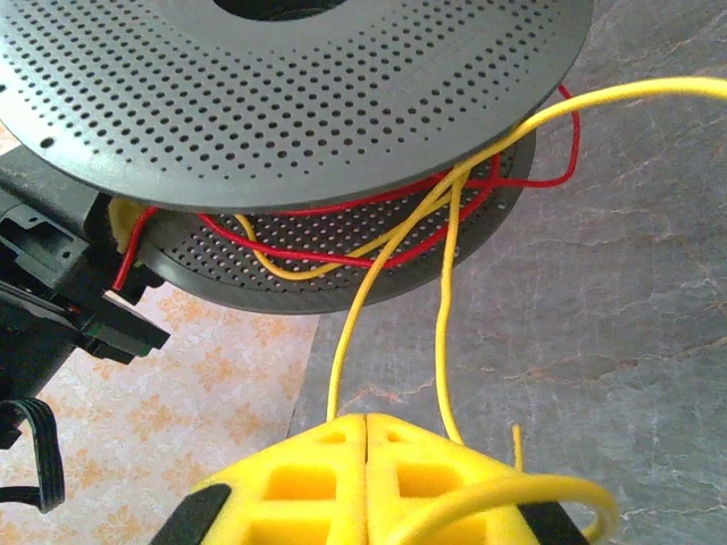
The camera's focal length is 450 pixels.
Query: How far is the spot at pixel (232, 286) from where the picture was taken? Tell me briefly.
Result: Estimated at 164 mm.
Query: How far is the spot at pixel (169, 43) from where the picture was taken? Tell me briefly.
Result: Estimated at 131 mm.
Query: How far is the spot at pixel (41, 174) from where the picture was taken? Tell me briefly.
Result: Estimated at 161 mm.
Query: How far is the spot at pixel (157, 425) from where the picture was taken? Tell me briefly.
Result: Estimated at 560 mm.
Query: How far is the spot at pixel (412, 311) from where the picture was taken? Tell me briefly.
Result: Estimated at 443 mm.
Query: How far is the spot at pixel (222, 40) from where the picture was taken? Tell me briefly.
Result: Estimated at 131 mm.
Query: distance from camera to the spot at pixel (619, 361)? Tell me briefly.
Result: Approximately 273 mm.
